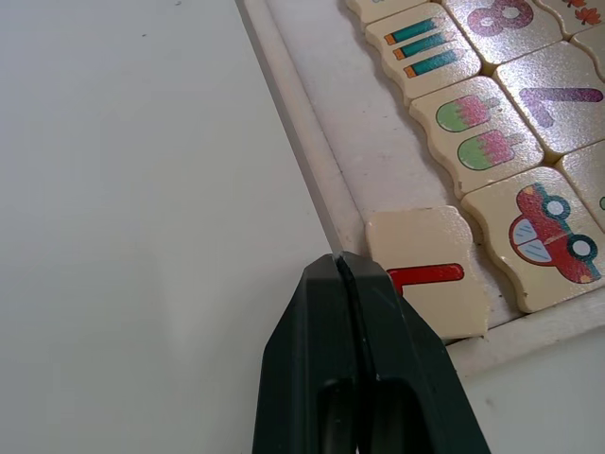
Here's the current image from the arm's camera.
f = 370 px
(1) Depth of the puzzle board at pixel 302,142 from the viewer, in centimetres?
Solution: roughly 12.7 cm
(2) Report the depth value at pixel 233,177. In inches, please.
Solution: roughly 5.1 in
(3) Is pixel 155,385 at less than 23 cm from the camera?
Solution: yes
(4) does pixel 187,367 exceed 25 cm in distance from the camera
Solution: no
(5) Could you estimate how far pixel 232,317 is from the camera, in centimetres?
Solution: roughly 11.3 cm
